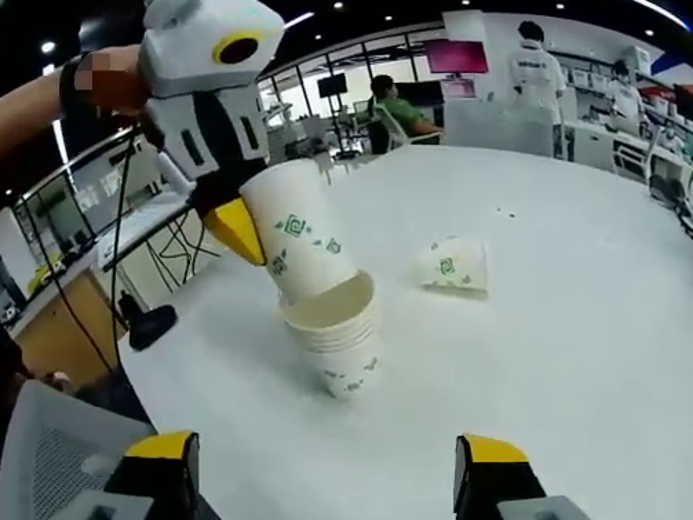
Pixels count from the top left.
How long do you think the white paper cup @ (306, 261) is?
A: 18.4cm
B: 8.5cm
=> B
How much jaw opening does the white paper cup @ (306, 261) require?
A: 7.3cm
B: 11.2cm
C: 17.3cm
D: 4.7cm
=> D
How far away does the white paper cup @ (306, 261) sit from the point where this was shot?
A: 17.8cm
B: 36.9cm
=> A
